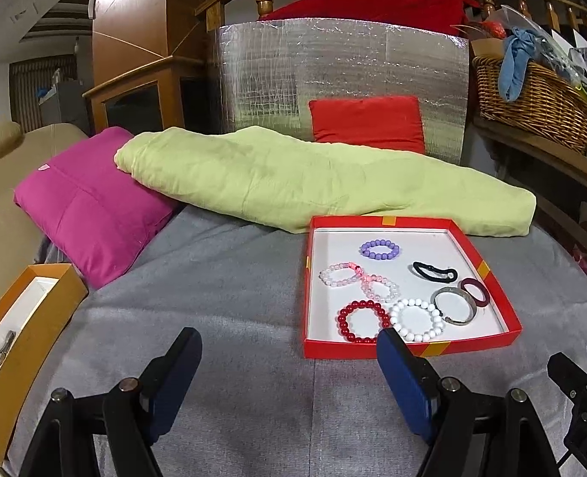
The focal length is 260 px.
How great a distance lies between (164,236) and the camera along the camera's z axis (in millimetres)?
458

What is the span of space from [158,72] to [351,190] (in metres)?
0.77

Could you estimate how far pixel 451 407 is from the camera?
5.5cm

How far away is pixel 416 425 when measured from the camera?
6.2 centimetres

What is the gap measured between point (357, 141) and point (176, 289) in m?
0.77

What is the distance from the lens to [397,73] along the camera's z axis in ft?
2.59

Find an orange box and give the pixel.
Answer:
(17, 352)

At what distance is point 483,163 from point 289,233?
3.333ft

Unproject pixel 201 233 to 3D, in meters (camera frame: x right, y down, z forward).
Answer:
(-0.169, -0.011, 0.464)

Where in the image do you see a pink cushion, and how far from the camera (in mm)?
[89, 211], 377 mm

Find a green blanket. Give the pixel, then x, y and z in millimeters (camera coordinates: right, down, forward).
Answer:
[322,180], at (51, -104, 463)

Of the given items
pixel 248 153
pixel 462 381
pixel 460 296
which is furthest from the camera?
pixel 248 153

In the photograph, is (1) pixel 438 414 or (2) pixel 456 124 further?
(2) pixel 456 124

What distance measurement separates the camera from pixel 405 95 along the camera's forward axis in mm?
830

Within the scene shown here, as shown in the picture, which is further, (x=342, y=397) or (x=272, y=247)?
(x=272, y=247)

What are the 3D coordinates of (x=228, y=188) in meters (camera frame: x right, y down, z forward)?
(-0.109, -0.087, 0.433)

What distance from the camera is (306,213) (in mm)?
447

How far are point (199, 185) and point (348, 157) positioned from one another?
0.34m

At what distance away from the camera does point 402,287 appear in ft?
1.06

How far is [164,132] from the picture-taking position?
18.75 inches
